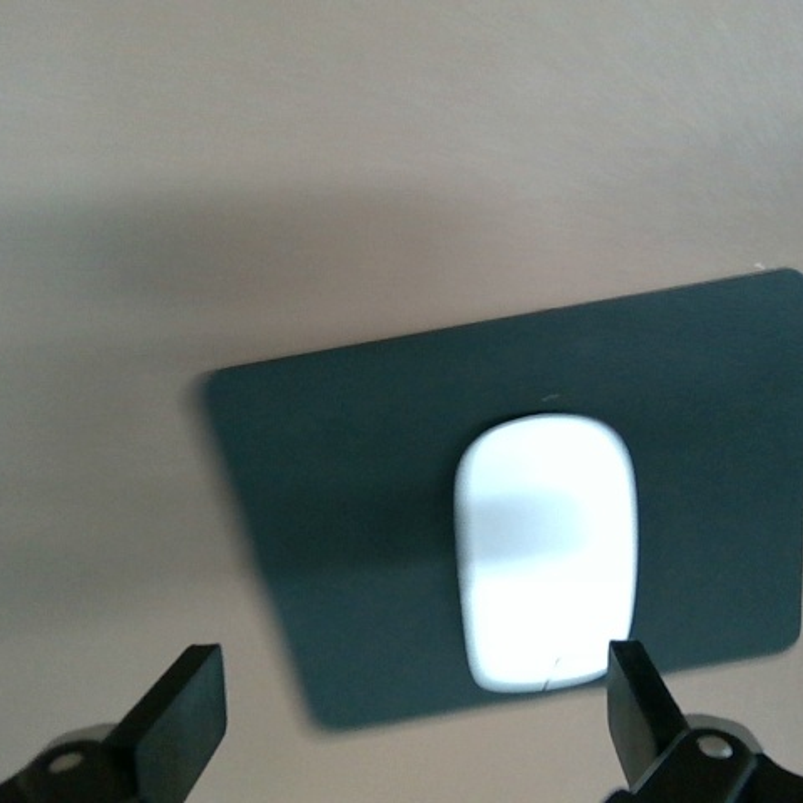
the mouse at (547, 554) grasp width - 63mm
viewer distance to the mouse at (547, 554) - 222mm
